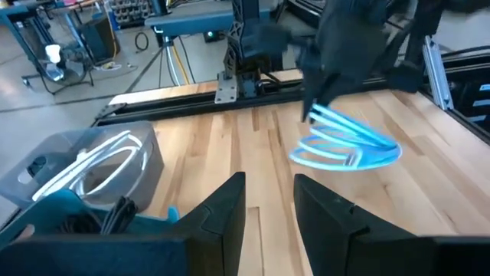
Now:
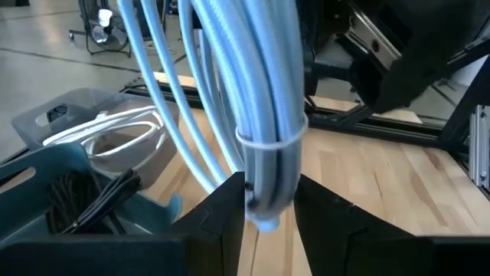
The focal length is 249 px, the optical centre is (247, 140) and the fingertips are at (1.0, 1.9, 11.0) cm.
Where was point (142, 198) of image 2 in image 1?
[142, 219]
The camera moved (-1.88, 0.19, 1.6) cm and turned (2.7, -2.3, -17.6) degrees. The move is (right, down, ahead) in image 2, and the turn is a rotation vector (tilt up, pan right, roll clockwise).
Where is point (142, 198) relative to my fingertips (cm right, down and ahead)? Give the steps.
Match in image 1: (142, 219)
Lens distortion: small
Without the rotation = (142, 219) rotated by (-2.7, 2.3, 17.6) degrees = (132, 196)
Parallax in x = 132 − 142 = -10 px
Pixels from centre = 132 − 247 = -115 px
Depth = (focal length × move right − pixels from centre × move ahead) / parallax = (249 × (-1.88) − (-115) × 1.6) / (-10) = (-468.12 − (-184)) / (-10) = -284.12 / (-10) = 28.4 cm
Right of the camera = (x − centre x) × depth / focal length = (142 − 247) × 28.4 / 249 = -12.0 cm
Down from the camera = (y − centre y) × depth / focal length = (198 − 140) × 28.4 / 249 = 6.6 cm
Offset = (right, down, depth) − fingertips = (-12.0, 6.6, 28.4) − (1.0, 1.9, 11.0) = (-13.0, 4.7, 17.4) cm
Is that point where the fingertips would close? no
